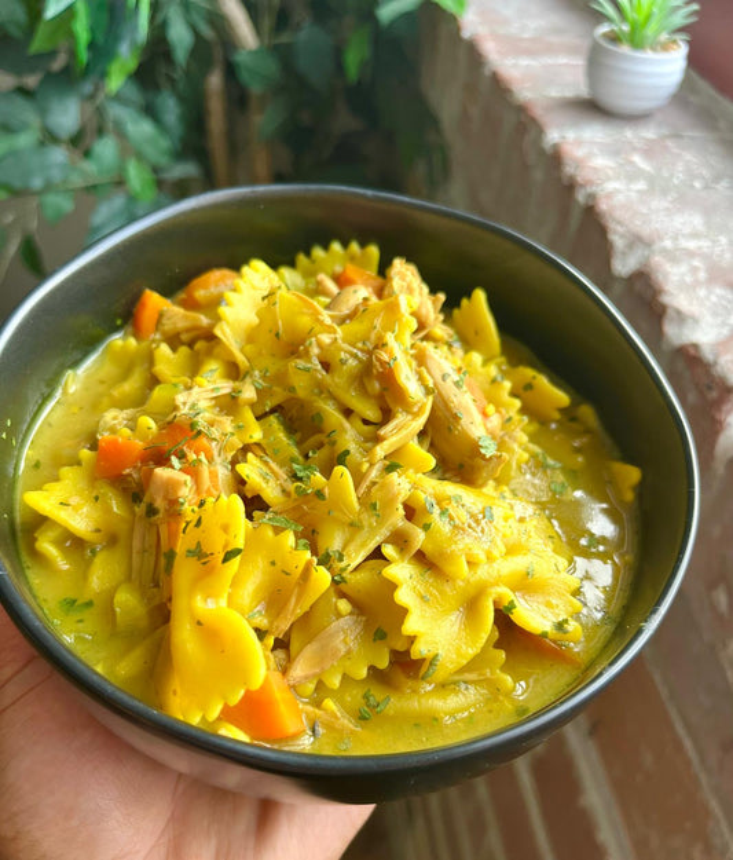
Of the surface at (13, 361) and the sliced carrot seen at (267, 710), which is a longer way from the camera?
The surface at (13, 361)

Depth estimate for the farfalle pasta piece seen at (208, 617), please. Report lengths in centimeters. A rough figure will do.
29 cm

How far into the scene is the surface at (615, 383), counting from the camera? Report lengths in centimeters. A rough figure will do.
36 cm

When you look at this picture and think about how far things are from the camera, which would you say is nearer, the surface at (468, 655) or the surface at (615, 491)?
The surface at (468, 655)

